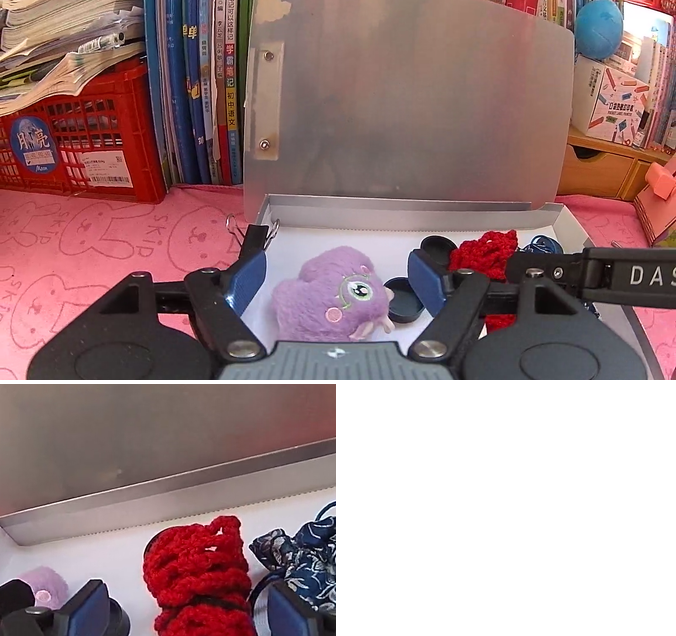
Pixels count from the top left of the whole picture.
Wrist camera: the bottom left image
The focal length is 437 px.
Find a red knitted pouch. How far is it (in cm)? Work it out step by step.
Position in the image: (201, 610)
Opposite edges: (154, 620), (250, 604)
Span in pixels = sqrt((250 - 154)**2 + (620 - 604)**2) = 97 px
Real span ~ 4.2 cm
Depth = focal length * real span / span in pixels = 437 * 4.2 / 97 = 18.9 cm
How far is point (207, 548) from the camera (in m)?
0.189
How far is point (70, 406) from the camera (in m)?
0.274
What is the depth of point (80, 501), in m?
0.277
